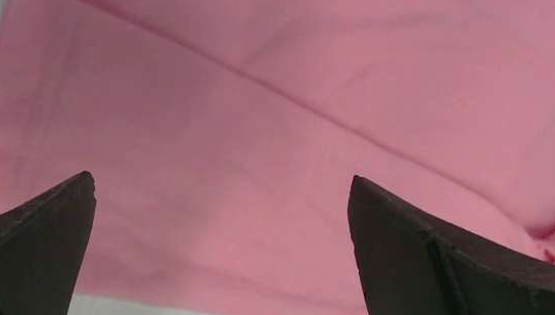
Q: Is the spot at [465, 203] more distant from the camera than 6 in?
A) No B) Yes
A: B
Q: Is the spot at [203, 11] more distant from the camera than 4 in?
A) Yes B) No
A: A
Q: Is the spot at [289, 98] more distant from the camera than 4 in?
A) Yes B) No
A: A
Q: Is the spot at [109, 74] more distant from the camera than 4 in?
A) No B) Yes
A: B
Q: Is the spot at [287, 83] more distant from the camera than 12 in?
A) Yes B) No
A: B
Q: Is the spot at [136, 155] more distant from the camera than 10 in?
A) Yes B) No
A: B
